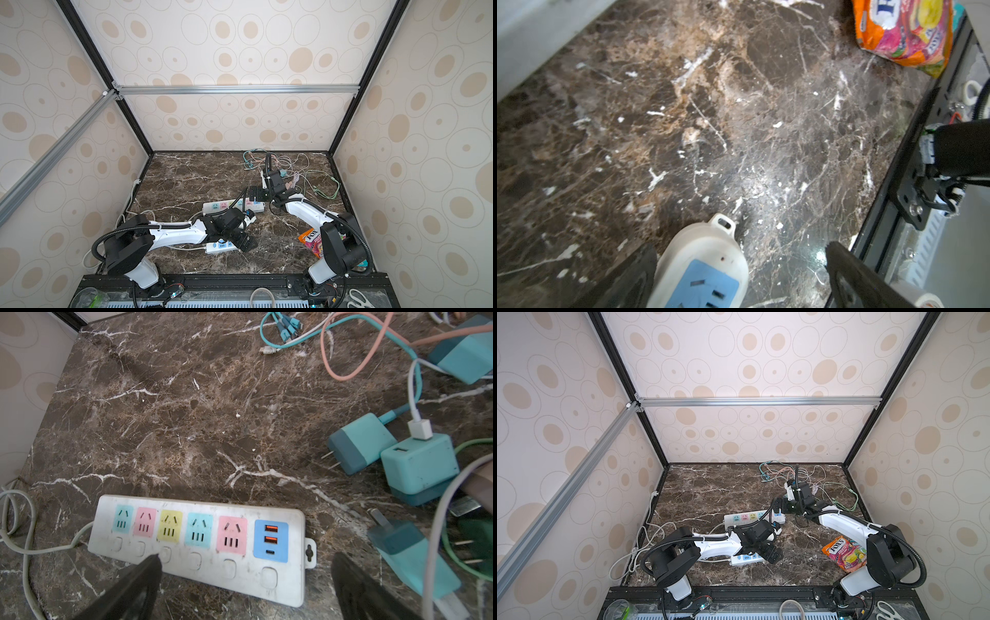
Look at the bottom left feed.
(1) Where is the white power strip at pixel 203,544 left-right relative to the gripper fingers, and how far? Use inches.
Solution: left 1.8 inches
